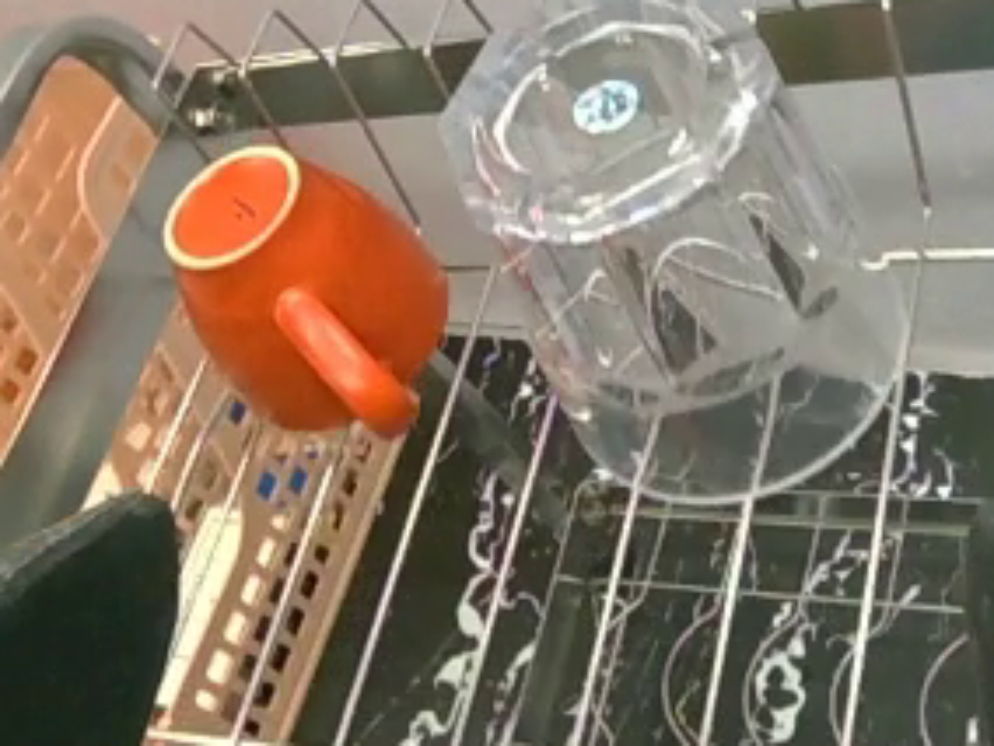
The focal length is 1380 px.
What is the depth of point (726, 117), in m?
0.252
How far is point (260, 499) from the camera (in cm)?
71.8
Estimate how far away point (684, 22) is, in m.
0.269
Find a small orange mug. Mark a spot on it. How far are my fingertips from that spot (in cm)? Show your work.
Where the fingertips would meet: pixel (571, 515), depth: about 14.9 cm
Small orange mug: pixel (313, 295), depth: about 33.3 cm
Forward = object depth - fingertip depth = 33.3 - 14.9 = 18.4 cm
Right of the fingertips: about -7.2 cm
Down from the fingertips: about -3.2 cm
Total distance = sqrt(forward^2 + right^2 + down^2) = sqrt(18.4^2 + (-7.2)^2 + (-3.2)^2) = 20.0 cm
